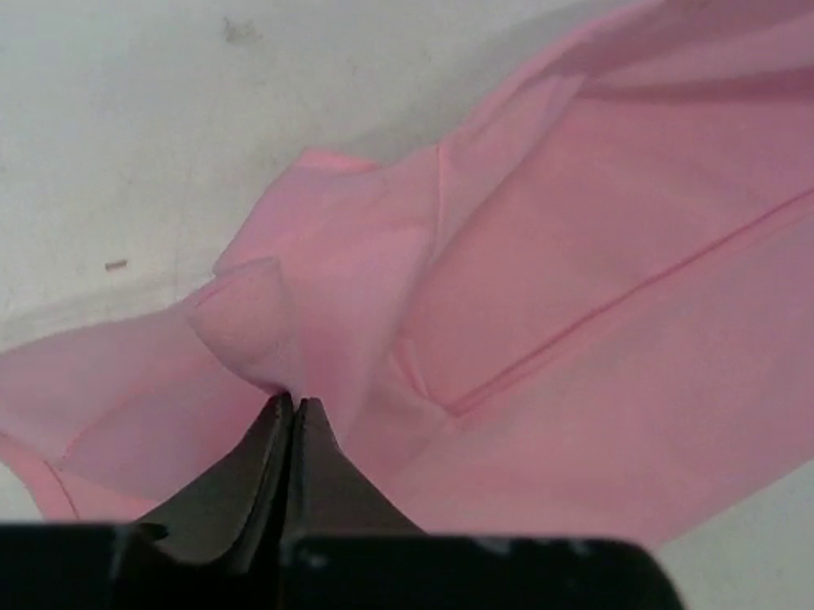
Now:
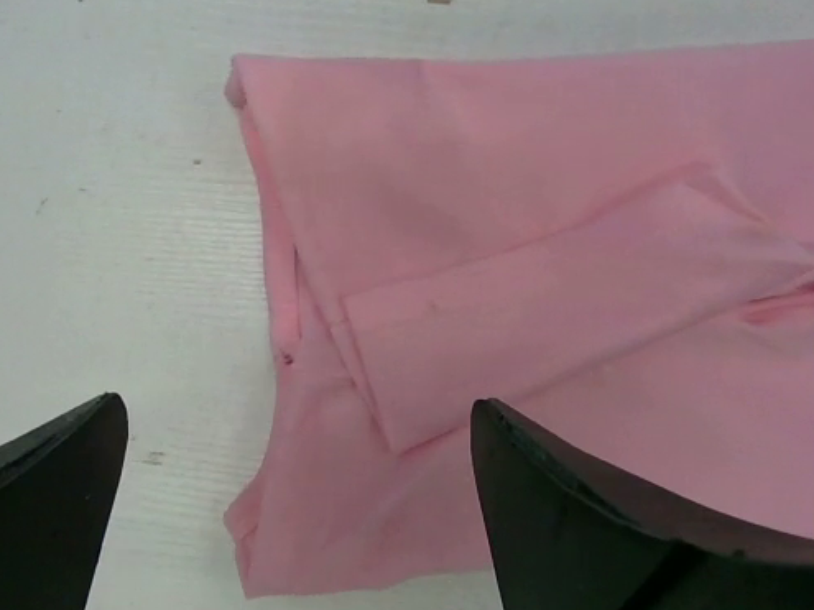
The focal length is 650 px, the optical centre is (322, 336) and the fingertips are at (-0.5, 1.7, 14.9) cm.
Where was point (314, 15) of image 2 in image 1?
[10, 321]
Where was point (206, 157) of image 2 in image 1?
out of view
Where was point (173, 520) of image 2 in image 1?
out of view
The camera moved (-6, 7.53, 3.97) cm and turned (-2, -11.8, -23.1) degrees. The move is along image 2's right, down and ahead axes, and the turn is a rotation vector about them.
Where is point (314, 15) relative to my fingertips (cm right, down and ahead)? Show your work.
Same point in image 1: (10, 321)
Lens distortion: small
Corrected for the turn = (10, 321) rotated by (2, 11.8, 23.1) degrees = (190, 213)
Disparity in y = 213 − 15 = 198 px
Pixels from centre = 213 − 336 = -123 px
Depth = (focal length × move down − pixels from centre × move ahead) ÷ disparity = (650 × 7.53 − (-123) × 3.97) ÷ 198 = (4894.5 − (-488.31)) ÷ 198 = 5382.81 ÷ 198 = 27.2 cm
Right of the camera ≈ -0.3 cm
Down from the camera ≈ -13.6 cm
Offset = (right, down, depth) − fingertips = (-0.3, -13.6, 27.2) − (-0.5, 1.7, 14.9) = (0.2, -15.3, 12.3) cm
Is that point where the fingertips would close? no
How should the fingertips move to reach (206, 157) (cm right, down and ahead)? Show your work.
Same point in image 1: out of view, so can't triangulate
Estimated depth ≈ 27.9 cm
Right of the camera = (x − centre x) × depth ÷ focal length = (206 − 322) × 27.9 ÷ 650 = -5.0 cm
Down from the camera = (y − centre y) × depth ÷ focal length = (157 − 336) × 27.9 ÷ 650 = -7.7 cm
Offset = (right, down, depth) − fingertips = (-5.0, -7.7, 27.9) − (-0.5, 1.7, 14.9) = (-4.5, -9.4, 13.0) cm
Is that point where the fingertips would close? no
